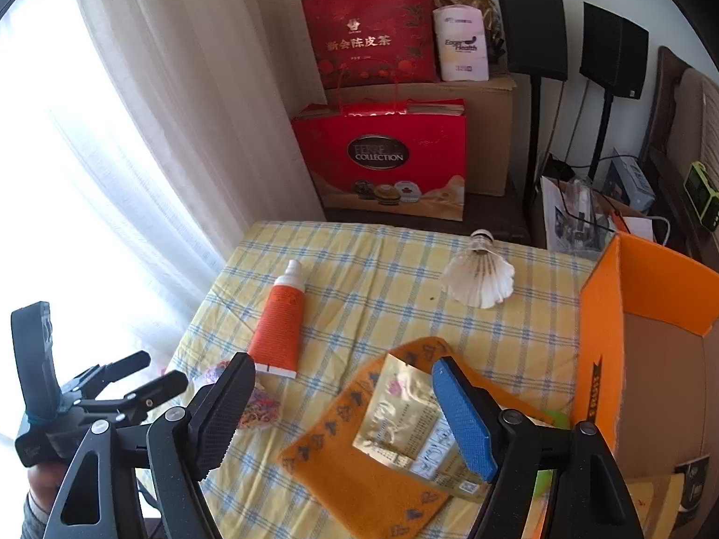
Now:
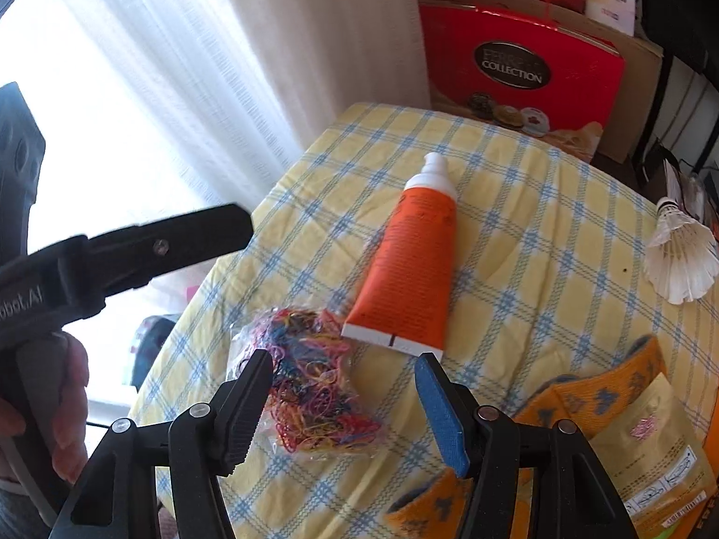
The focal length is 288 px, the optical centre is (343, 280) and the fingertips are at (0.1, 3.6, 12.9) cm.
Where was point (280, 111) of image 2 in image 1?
[206, 239]
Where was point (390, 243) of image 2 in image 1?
[264, 318]
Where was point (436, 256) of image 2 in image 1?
[285, 322]
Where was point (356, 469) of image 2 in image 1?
[263, 441]
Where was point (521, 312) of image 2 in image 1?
[344, 343]
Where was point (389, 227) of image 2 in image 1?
[265, 310]
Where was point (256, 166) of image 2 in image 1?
[198, 274]
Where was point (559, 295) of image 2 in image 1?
[372, 328]
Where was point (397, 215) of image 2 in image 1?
[268, 302]
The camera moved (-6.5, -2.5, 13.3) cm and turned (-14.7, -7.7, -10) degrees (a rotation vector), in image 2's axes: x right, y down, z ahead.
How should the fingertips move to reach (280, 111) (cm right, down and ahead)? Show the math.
Same point in image 1: (206, 239)
Lens distortion: too large to triangulate
Depth by eye ~ 22.3 cm
Right of the camera ~ -5.7 cm
Down from the camera ~ -15.3 cm
From the fingertips = (right, down, depth) - fingertips = (-5.7, -15.3, 22.3) - (0.1, 3.6, 12.9) = (-5.8, -18.9, 9.4) cm
Would closing now pinch that exact spot? no
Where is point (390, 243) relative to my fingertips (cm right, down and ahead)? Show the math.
Same point in image 1: (264, 318)
Lens distortion: too large to triangulate
Depth by eye ~ 14.5 cm
Right of the camera = (x - centre x) * depth / focal length = (390 - 343) * 14.5 / 288 = 2.4 cm
Down from the camera = (y - centre y) * depth / focal length = (243 - 280) * 14.5 / 288 = -1.9 cm
From the fingertips = (right, down, depth) - fingertips = (2.4, -1.9, 14.5) - (0.1, 3.6, 12.9) = (2.3, -5.5, 1.6) cm
Would closing now pinch that exact spot? no
